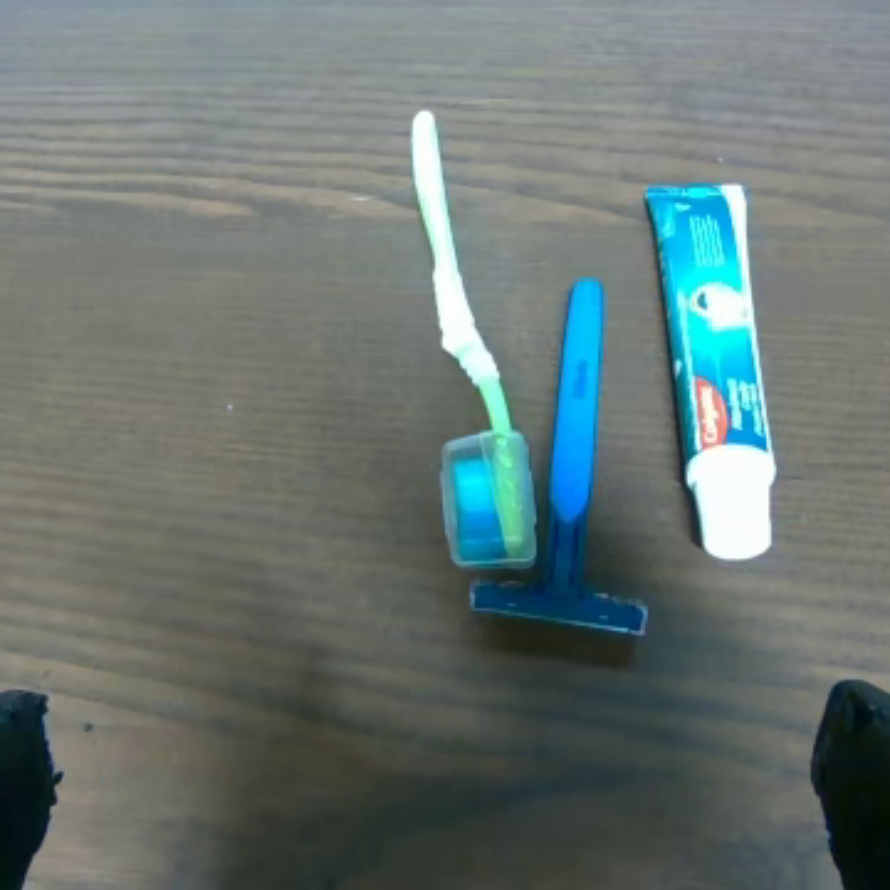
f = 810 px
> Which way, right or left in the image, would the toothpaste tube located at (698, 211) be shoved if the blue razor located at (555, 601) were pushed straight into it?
right
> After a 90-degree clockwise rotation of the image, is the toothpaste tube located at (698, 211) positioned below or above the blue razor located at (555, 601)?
below
